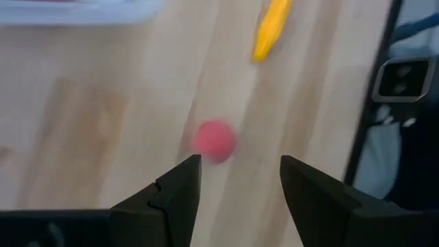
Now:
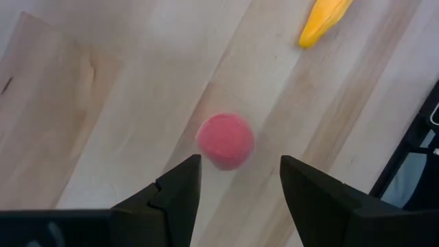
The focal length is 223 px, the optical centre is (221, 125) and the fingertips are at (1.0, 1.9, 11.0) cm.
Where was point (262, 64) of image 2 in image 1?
[230, 79]
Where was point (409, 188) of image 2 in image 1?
[390, 160]
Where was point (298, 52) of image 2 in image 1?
[255, 66]
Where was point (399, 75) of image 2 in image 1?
[340, 67]
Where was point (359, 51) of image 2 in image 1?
[303, 55]
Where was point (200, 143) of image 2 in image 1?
[195, 146]
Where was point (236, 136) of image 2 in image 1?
[221, 134]
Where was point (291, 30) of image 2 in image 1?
[246, 51]
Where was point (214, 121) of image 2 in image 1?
[203, 127]
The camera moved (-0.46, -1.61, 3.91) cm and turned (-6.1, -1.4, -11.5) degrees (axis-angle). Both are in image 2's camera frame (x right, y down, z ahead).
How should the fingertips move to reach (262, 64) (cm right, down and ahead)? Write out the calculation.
Match in image 1: (230, 79)
Lens distortion: small
Corrected for the turn = (230, 79) rotated by (6.1, 1.4, 11.5) degrees = (247, 57)
Parallax in x = 247 - 262 = -15 px
Pixels from centre = 247 - 221 = 26 px
Depth = (focal length · move right - pixels from centre · move ahead) / parallax = (223 · (-0.46) - 26 · 3.91) / (-15) = (-102.58 - 101.66) / (-15) = -204.24 / (-15) = 13.6 cm
Right of the camera = (x - centre x) · depth / focal length = (262 - 221) · 13.6 / 223 = 2.5 cm
Down from the camera = (y - centre y) · depth / focal length = (64 - 125) · 13.6 / 223 = -3.7 cm
Offset = (right, down, depth) - fingertips = (2.5, -3.7, 13.6) - (1.0, 1.9, 11.0) = (1.5, -5.6, 2.6) cm
Would the fingertips close on that exact spot? no
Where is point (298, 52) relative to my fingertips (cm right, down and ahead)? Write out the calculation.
Match in image 1: (255, 66)
Lens distortion: small
Corrected for the turn = (255, 66) rotated by (6.1, 1.4, 11.5) degrees = (276, 49)
Parallax in x = 276 - 298 = -22 px
Pixels from centre = 276 - 221 = 55 px
Depth = (focal length · move right - pixels from centre · move ahead) / parallax = (223 · (-0.46) - 55 · 3.91) / (-22) = (-102.58 - 215.05) / (-22) = -317.63 / (-22) = 14.4 cm
Right of the camera = (x - centre x) · depth / focal length = (298 - 221) · 14.4 / 223 = 5.0 cm
Down from the camera = (y - centre y) · depth / focal length = (52 - 125) · 14.4 / 223 = -4.7 cm
Offset = (right, down, depth) - fingertips = (5.0, -4.7, 14.4) - (1.0, 1.9, 11.0) = (4.0, -6.6, 3.4) cm
Would the fingertips close on that exact spot? no
